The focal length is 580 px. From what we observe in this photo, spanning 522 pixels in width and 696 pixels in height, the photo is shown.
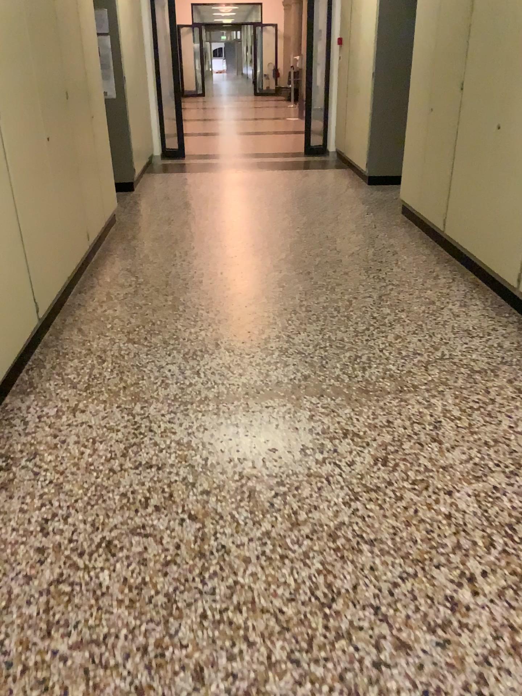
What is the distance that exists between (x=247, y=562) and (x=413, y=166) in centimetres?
392

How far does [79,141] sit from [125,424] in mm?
2228

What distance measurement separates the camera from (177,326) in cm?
325

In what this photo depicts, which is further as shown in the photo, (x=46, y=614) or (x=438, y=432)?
(x=438, y=432)

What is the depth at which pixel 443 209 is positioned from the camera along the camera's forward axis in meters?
4.28

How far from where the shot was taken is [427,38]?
169 inches

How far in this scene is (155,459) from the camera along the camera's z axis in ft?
7.15

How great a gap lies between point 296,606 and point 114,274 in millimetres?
2919

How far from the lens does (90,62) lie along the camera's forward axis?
4168 millimetres

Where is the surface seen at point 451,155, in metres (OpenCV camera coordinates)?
(1.35, -1.31, 4.10)

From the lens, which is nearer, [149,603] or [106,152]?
[149,603]

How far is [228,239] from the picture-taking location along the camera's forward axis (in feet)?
15.3

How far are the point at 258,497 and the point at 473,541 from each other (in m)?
0.70

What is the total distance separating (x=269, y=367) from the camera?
2.82 meters

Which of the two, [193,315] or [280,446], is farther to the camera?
[193,315]

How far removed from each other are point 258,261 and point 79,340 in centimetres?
157

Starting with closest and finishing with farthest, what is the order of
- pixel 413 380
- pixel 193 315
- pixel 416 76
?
pixel 413 380 < pixel 193 315 < pixel 416 76

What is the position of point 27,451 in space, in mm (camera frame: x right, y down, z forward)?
(-895, 427, 2229)

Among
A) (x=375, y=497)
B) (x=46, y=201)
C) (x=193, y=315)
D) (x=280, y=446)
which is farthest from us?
(x=193, y=315)

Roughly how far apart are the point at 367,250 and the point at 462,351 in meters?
1.67

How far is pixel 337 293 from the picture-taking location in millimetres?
3650

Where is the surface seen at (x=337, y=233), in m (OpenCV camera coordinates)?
(0.64, -0.88, 4.77)

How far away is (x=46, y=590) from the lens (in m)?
1.64
